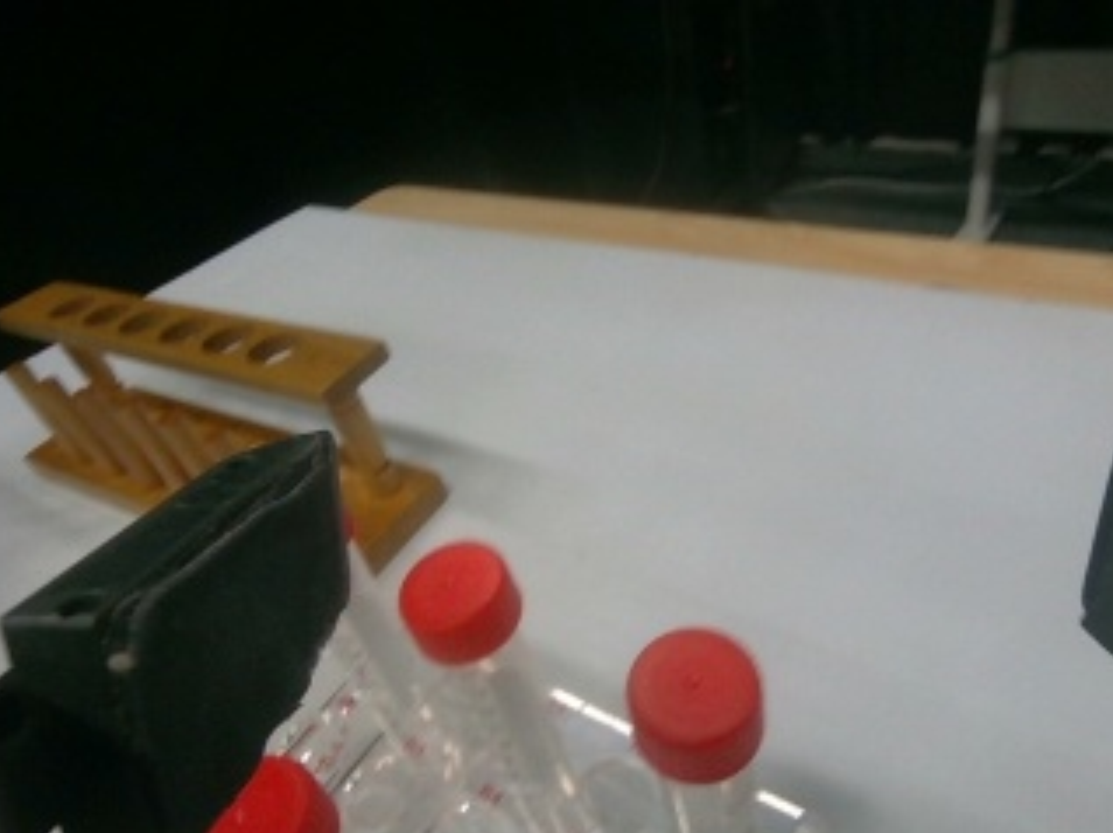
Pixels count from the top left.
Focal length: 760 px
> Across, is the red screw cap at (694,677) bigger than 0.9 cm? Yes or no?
Yes.
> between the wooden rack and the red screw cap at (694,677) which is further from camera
wooden rack
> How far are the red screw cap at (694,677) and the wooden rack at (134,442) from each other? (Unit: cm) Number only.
33.4
